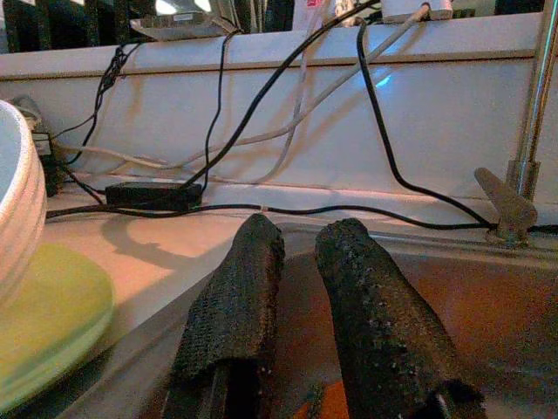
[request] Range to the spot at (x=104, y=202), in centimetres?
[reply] The depth is 53.2cm.
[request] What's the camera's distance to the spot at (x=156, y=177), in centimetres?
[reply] That's 55.0cm.
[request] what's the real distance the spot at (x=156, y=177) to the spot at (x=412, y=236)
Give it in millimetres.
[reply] It's about 388mm.
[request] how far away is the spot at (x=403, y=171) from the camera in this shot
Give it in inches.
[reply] About 17.4in.
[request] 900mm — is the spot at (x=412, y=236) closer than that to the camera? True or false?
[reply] true
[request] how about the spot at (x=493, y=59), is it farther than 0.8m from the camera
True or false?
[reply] false
